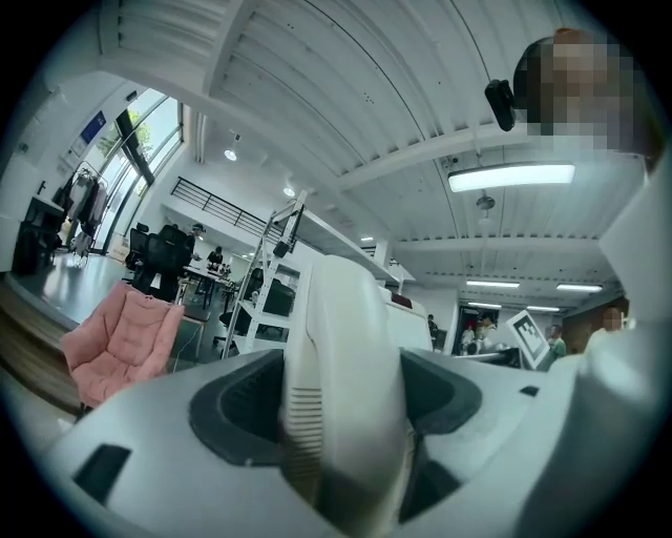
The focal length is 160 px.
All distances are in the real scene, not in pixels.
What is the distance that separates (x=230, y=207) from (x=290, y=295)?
257.47 inches

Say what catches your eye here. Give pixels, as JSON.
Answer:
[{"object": "handset", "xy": [342, 390]}]

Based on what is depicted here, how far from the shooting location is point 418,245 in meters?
2.939

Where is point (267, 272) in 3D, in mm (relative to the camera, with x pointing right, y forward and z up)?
(-472, 993, -21)

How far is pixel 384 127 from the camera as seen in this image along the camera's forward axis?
1183 millimetres

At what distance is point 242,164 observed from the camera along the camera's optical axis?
5.321 meters

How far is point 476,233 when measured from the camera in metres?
2.110

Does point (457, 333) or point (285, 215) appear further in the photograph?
point (457, 333)

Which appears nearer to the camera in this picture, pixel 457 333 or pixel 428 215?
pixel 428 215

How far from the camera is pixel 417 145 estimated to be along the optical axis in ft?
3.982

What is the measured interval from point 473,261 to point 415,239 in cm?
150.1

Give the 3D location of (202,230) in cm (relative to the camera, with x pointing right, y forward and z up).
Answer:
(-282.1, 262.3, 80.6)

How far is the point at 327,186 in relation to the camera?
1.918 meters

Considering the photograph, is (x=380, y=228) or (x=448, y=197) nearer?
(x=448, y=197)

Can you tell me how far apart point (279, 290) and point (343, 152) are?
5.536 feet

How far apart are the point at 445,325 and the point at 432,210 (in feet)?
13.742

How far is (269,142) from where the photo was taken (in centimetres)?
135.6

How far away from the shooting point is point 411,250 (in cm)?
308.3
